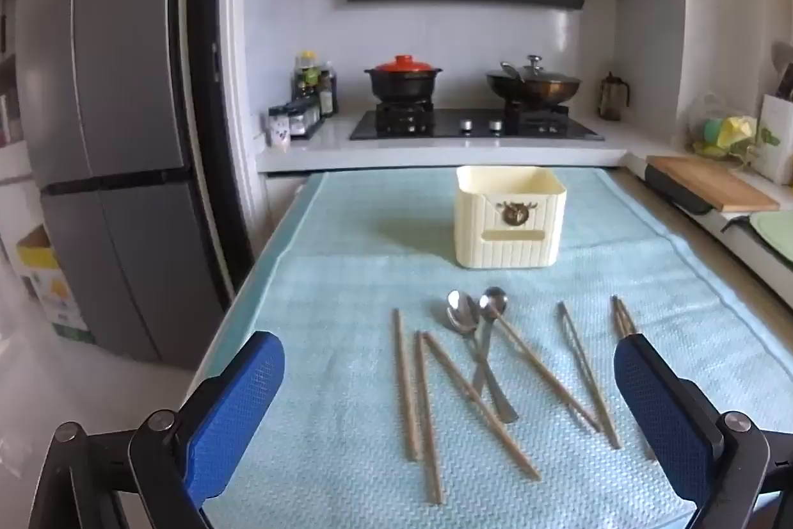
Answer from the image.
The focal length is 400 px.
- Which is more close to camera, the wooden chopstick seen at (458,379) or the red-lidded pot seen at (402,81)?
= wooden chopstick
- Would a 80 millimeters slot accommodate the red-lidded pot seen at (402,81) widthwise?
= No.
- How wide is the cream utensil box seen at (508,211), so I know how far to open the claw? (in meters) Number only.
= 0.162
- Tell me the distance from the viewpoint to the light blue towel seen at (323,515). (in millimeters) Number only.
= 255
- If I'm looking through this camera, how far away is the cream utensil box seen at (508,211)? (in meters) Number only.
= 0.564
